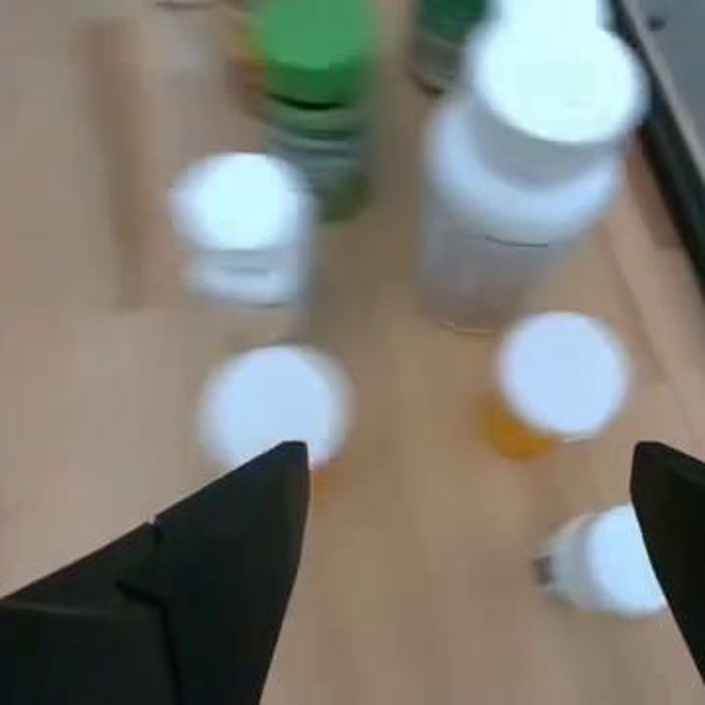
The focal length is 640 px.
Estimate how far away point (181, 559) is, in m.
0.065
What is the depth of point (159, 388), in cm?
31.8
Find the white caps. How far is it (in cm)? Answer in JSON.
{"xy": [561, 373], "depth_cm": 21.8}
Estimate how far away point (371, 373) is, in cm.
28.7
